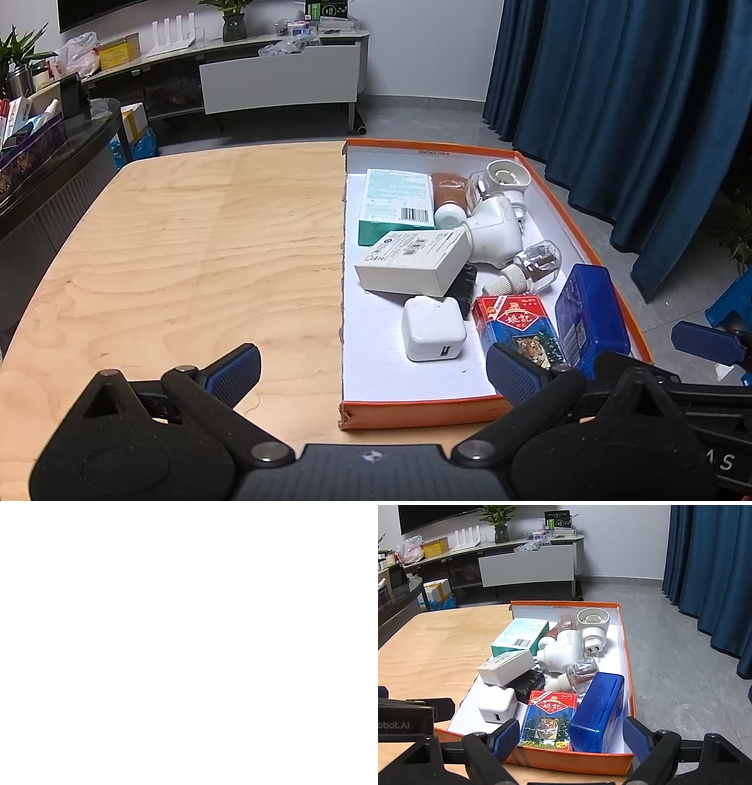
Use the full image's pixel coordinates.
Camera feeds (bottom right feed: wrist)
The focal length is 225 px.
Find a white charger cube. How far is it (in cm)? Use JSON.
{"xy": [497, 705], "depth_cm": 27.6}
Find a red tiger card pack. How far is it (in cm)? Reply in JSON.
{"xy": [548, 720], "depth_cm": 26.9}
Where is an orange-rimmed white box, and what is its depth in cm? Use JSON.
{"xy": [569, 762], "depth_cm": 21.5}
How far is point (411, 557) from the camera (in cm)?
120.9
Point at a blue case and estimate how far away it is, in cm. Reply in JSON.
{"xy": [596, 712], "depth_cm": 22.3}
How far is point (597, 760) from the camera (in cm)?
20.8
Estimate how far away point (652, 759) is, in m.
0.07
